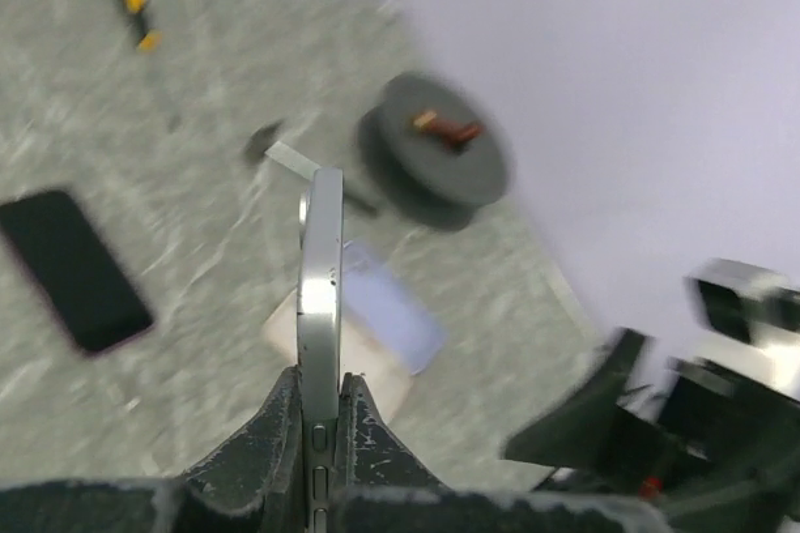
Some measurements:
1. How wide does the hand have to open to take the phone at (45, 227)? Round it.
About 6 centimetres
